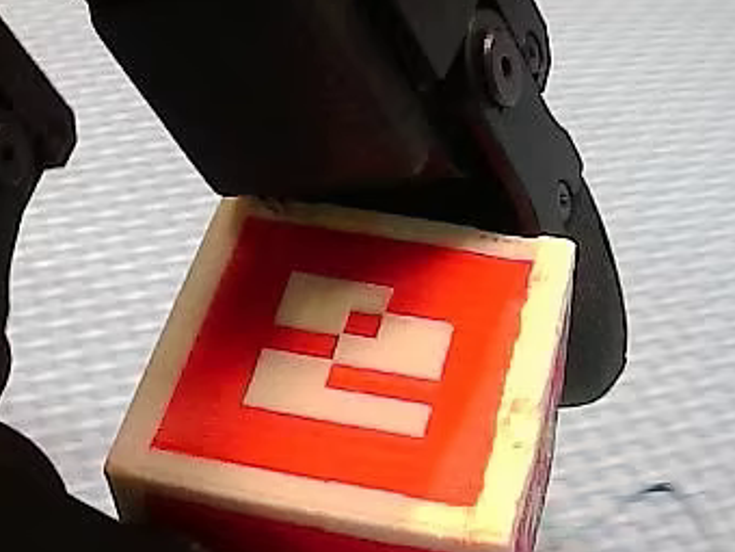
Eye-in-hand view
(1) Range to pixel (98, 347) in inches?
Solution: 7.9
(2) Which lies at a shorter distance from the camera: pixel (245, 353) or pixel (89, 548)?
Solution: pixel (89, 548)
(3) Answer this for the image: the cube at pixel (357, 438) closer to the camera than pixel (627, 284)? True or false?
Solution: true
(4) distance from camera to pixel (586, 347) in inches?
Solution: 5.9
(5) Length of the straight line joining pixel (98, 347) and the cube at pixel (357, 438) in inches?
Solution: 3.8
